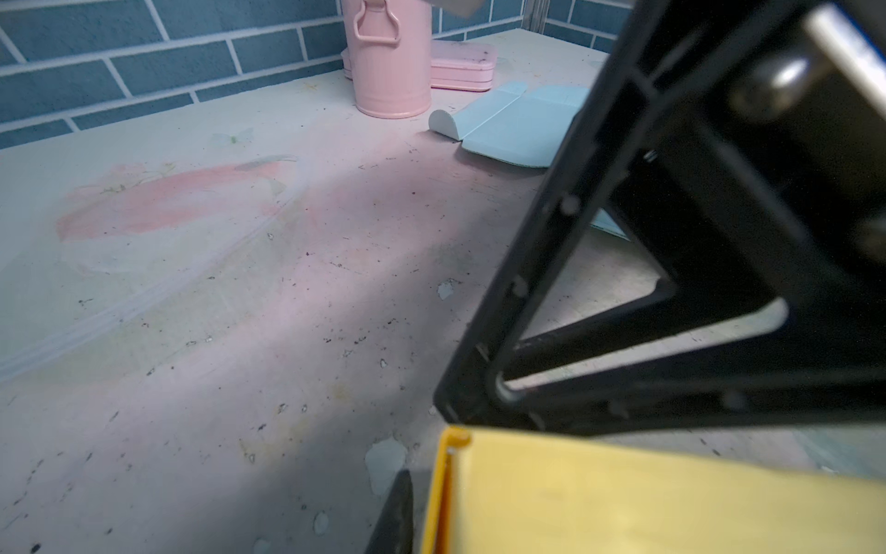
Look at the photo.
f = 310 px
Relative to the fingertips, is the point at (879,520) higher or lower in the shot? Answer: Lower
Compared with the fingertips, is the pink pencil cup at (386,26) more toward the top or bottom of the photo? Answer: Top
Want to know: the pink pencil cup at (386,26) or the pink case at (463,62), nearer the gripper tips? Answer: Nearer: the pink pencil cup
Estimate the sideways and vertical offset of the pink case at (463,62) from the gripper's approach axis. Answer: 46 mm right, 165 mm up
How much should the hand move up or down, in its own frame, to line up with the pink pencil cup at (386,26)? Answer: 175 mm up
